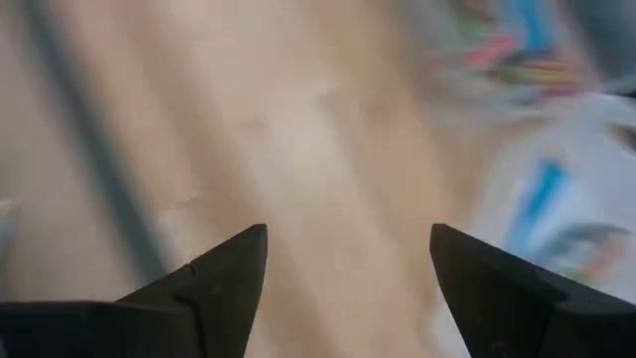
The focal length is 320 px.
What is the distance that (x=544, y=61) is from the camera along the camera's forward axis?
0.258 meters

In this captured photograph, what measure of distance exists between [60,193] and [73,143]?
34 millimetres

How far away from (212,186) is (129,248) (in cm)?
6.7

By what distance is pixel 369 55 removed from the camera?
25.8 centimetres

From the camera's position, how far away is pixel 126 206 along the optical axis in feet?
0.705

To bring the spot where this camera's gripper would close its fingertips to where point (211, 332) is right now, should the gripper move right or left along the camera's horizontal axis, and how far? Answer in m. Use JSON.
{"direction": "left", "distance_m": 0.032}

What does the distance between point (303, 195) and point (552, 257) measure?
18.2cm

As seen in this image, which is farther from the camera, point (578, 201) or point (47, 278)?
point (578, 201)

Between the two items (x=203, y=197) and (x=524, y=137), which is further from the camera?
(x=524, y=137)

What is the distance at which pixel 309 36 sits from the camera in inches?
9.84

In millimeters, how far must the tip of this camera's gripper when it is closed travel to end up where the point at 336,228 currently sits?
132

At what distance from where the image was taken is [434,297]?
0.812ft

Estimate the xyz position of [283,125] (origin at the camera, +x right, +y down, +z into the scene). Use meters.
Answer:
(-0.025, -0.041, 0.240)

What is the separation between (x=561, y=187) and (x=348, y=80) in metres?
0.177

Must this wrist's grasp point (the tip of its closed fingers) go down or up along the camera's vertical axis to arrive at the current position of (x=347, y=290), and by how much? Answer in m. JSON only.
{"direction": "down", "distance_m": 0.062}

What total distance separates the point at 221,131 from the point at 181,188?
48mm

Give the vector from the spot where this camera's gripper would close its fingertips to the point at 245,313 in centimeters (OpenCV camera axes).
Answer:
(-2.9, 1.6, -2.5)

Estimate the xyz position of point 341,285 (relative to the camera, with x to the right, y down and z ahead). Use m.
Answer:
(0.017, 0.077, 0.236)

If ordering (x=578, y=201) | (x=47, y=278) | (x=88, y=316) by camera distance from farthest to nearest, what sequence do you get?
(x=578, y=201) → (x=47, y=278) → (x=88, y=316)

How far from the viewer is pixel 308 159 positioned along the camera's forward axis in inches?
9.48

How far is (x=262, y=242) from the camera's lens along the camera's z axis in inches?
3.83

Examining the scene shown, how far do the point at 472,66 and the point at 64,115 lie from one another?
284 millimetres

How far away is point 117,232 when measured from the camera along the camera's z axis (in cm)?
21.3

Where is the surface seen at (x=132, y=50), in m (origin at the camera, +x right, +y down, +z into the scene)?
(-0.130, -0.092, 0.224)

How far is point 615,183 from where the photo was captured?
22.7 centimetres

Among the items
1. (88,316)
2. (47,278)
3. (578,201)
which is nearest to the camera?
(88,316)

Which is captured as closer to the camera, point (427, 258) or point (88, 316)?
point (88, 316)
